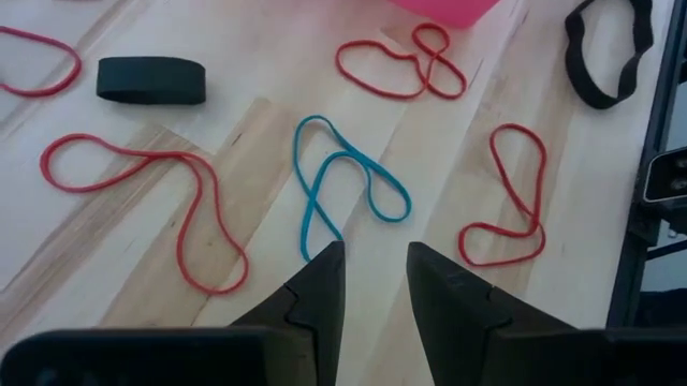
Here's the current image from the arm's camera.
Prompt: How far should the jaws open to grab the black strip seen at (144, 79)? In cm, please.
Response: 2.6 centimeters

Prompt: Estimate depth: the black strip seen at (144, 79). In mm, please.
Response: 187 millimeters

